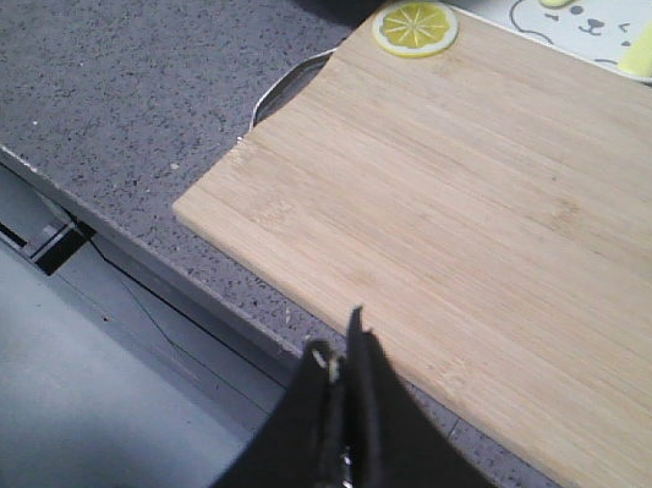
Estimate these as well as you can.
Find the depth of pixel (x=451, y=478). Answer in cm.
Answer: The range from the camera to pixel (x=451, y=478) is 7.0 centimeters.
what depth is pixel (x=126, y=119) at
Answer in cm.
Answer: The distance between the lens and pixel (x=126, y=119) is 40.5 centimeters.
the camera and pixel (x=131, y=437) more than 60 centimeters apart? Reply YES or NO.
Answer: YES
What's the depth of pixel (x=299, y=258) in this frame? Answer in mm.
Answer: From the lens, pixel (x=299, y=258) is about 327 millimeters away.
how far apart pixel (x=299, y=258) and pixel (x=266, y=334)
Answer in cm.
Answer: The straight-line distance between pixel (x=299, y=258) and pixel (x=266, y=334) is 4.4 centimeters.
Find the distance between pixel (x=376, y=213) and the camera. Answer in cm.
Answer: The z-distance from the camera to pixel (x=376, y=213) is 33.8 centimeters.
